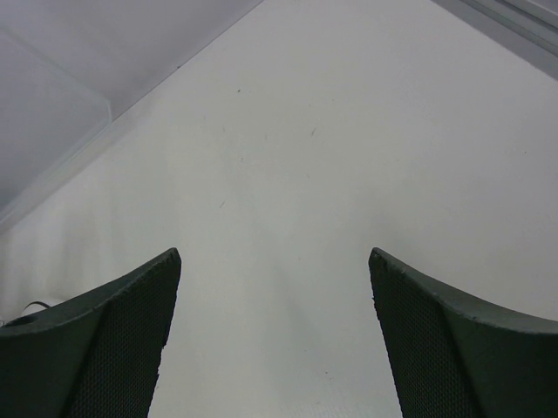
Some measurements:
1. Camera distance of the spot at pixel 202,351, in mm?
333 mm
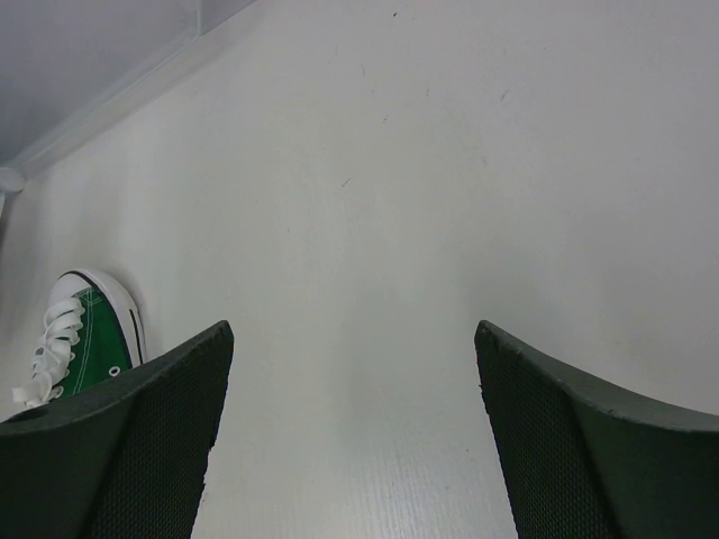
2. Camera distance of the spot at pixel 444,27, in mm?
372 mm
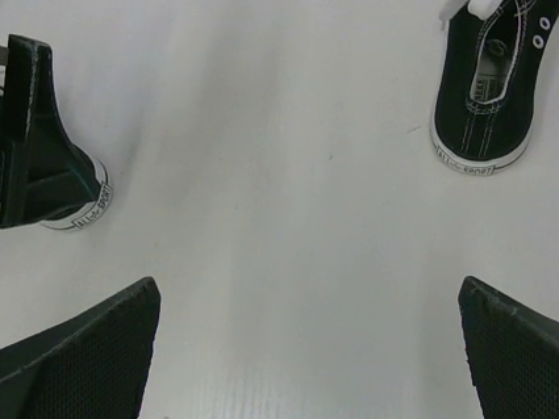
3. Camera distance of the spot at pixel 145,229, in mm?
388 mm
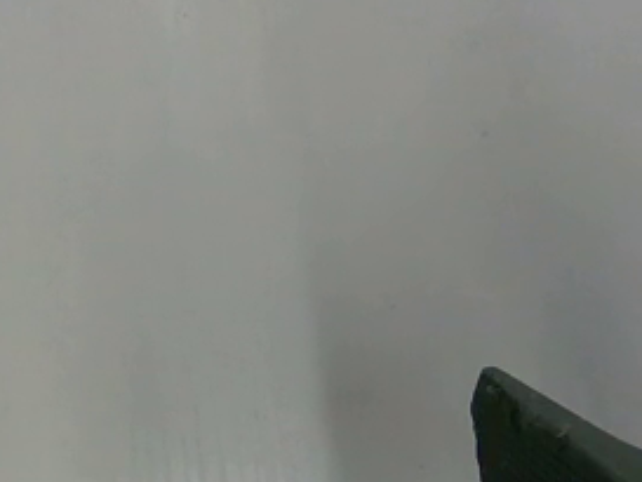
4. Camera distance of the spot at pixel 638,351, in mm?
211 mm
